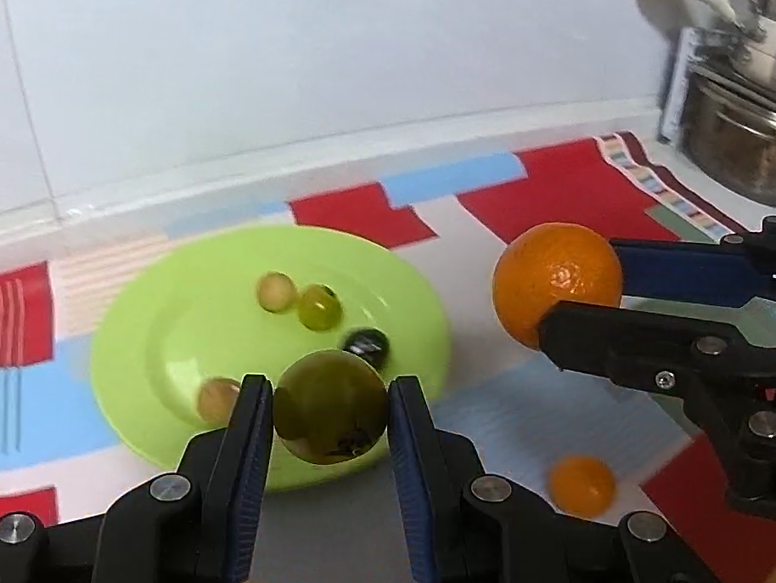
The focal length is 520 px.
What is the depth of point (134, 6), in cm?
31.8
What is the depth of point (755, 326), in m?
0.312
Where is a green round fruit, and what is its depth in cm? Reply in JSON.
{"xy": [328, 416], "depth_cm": 11.4}
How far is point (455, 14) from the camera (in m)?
0.417
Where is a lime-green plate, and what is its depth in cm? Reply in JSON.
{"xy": [158, 326], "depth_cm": 32.5}
